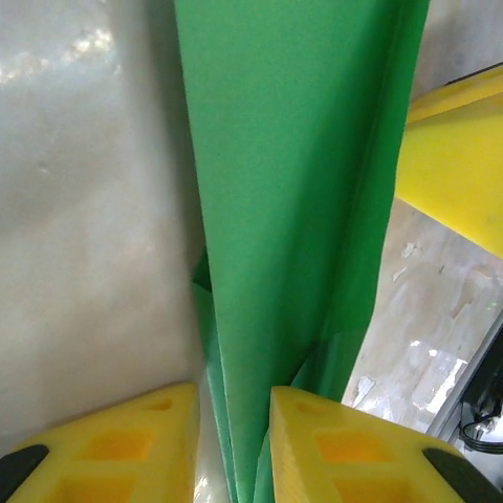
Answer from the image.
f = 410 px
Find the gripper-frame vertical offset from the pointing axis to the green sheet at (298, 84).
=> Up by 6.7 centimetres
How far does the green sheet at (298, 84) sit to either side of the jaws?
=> Right by 1.2 centimetres
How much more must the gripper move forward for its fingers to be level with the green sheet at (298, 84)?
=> 1.9 centimetres
